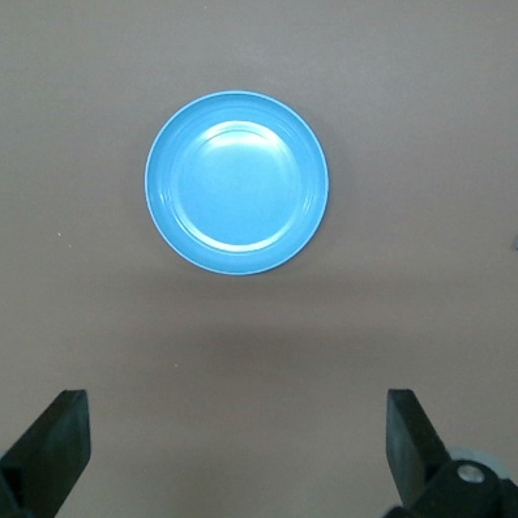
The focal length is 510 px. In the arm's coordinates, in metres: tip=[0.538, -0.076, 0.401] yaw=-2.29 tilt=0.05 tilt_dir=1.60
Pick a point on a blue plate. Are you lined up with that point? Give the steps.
Blue plate: at (236, 172)
Where the gripper would land: (277, 221)
Offset right in the picture ≈ -0.044 m
Offset up in the picture ≈ 0.055 m
Picture right, in the arm's axes = (cos(yaw), sin(yaw)) = (cos(-2.29), sin(-2.29)) = (-0.659, -0.752)
Picture up, in the arm's axes = (-sin(yaw), cos(yaw)) = (0.752, -0.659)
Move = offset right * picture right + offset up * picture up = -0.044 * (-0.659, -0.752) + 0.055 * (0.752, -0.659) = (0.070, -0.003) m
Goal = tip + move = (0.538, -0.076) + (0.070, -0.003) = (0.608, -0.079) m
Length of the move = sqrt(0.070^2 + (-0.003)^2) = 0.070 m
Lined up (within 0.02 m)? 0.070 >= 0.02, so no
